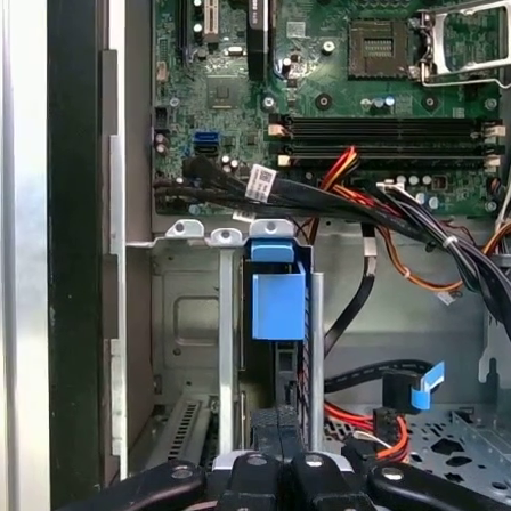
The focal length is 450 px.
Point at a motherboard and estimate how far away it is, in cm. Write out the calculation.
Location: (286, 69)
Endpoints: (154, 92), (499, 94)
Size in pixels = sqrt((499 - 154)^2 + (94 - 92)^2) = 345 px
Real size ≈ 24.3 cm
Depth = focal length * real size / size in pixels = 450 * 24.3 / 345 = 31.7 cm
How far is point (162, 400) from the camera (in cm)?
33.5
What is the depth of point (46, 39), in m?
0.16
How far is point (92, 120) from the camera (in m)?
0.16
